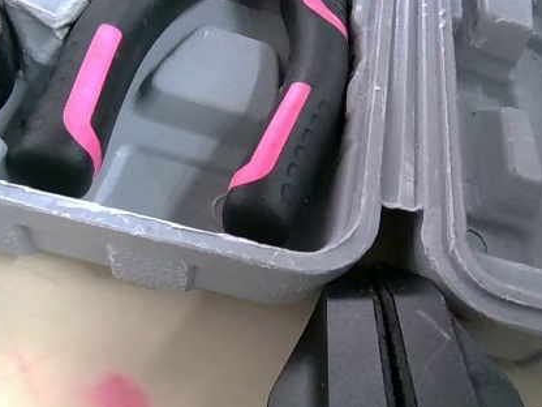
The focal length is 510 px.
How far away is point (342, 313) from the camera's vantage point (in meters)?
0.07

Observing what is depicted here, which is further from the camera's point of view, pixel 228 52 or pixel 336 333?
pixel 228 52

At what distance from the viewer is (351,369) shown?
0.06 meters

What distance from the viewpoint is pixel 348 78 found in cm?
10.1

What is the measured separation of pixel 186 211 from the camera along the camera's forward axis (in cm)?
10.0

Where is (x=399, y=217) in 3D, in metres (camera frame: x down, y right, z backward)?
(0.002, 0.021, -0.084)

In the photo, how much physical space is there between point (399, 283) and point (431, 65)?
0.156 feet

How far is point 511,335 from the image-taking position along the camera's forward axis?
0.08 metres

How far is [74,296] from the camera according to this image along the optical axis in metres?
0.09

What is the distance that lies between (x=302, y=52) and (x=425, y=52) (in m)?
0.03

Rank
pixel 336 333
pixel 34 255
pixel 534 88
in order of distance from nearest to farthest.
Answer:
pixel 336 333 → pixel 34 255 → pixel 534 88

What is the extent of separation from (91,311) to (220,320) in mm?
23

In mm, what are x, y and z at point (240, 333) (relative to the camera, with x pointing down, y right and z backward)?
(24, -5, -93)

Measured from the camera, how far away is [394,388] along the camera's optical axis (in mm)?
61

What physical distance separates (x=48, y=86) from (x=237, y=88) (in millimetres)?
35

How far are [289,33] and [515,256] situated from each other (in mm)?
68

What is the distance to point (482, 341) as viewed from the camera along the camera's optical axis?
0.08 meters

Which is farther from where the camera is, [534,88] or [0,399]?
[534,88]

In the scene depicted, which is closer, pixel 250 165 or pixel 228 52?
pixel 250 165

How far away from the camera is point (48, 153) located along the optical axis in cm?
7.7

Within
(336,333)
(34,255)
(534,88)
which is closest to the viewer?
(336,333)

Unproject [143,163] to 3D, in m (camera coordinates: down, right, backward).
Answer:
(-0.008, -0.025, -0.104)
